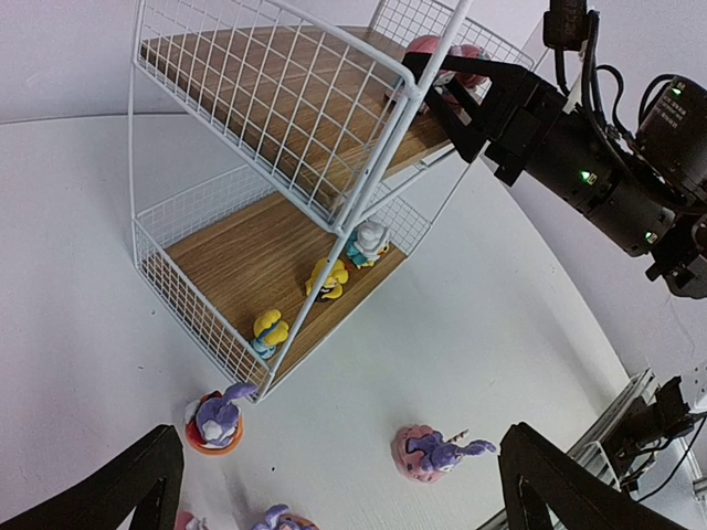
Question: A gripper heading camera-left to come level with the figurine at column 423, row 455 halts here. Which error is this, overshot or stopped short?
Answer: Overshot

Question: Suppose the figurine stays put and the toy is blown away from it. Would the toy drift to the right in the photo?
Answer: No

